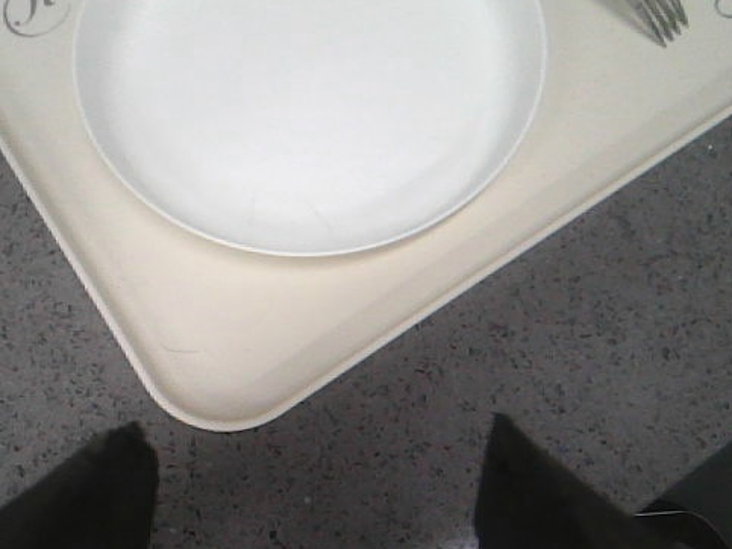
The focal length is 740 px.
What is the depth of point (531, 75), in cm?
30.0
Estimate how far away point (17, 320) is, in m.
0.283
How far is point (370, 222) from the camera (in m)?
0.290
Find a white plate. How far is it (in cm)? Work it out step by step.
Location: (290, 120)
Opposite edges: (85, 120), (529, 120)
Apparent span = 529 − 85 = 444 px
Physical span ≈ 17.4 cm
Depth = focal length × physical span ÷ apparent span = 740 × 17.4 ÷ 444 = 29.0 cm
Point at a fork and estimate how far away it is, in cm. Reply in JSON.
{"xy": [664, 23], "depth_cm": 31.3}
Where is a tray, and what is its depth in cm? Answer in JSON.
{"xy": [232, 334], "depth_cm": 27.8}
